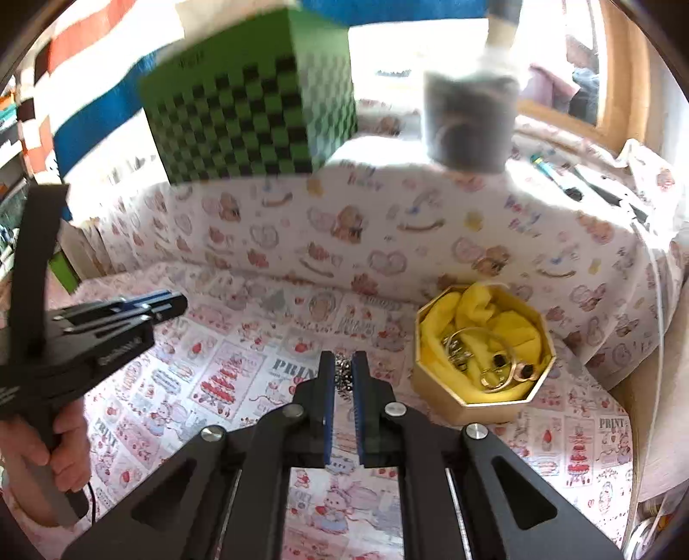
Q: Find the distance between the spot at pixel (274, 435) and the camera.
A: 6.7 cm
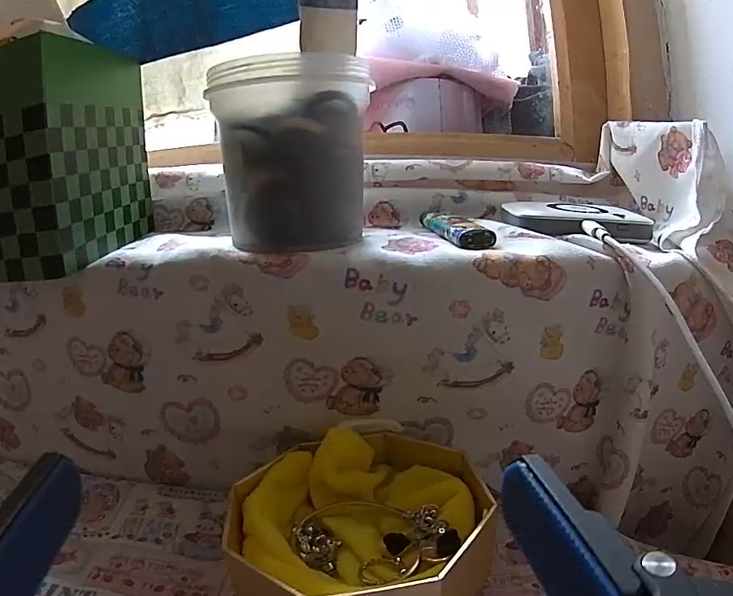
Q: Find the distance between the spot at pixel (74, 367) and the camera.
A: 25.4 cm
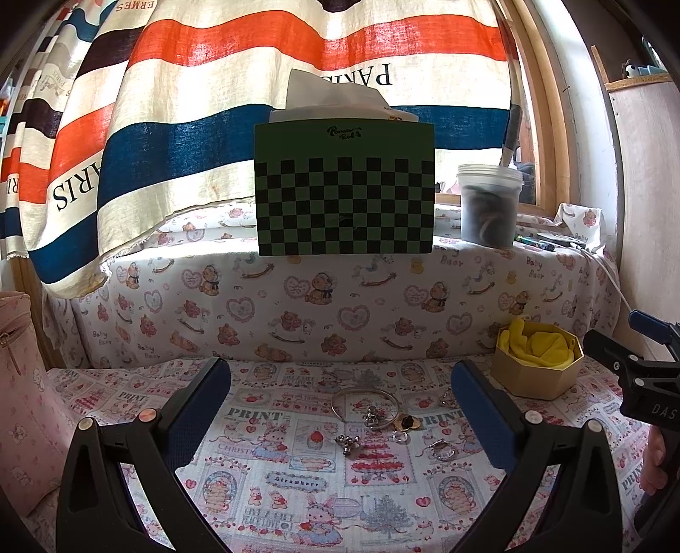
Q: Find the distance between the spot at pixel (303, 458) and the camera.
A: 17.1 cm
